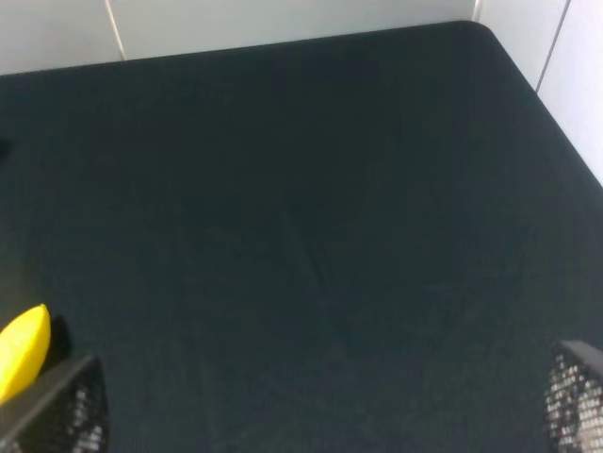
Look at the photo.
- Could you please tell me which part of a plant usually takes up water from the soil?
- The roots
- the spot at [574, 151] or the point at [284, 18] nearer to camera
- the spot at [574, 151]
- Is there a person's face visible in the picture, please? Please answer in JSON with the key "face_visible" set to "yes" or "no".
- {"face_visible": "no"}
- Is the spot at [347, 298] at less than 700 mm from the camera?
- yes
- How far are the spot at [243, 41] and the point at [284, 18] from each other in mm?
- 52 mm
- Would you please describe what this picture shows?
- A mostly empty dark surface with pale panels beyond it, a bright yellow object partly in view at the left edge, and speckled grey gripper parts at the lower left and lower right.
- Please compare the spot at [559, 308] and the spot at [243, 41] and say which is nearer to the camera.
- the spot at [559, 308]
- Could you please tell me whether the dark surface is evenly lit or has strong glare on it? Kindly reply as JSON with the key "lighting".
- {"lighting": "evenly lit"}
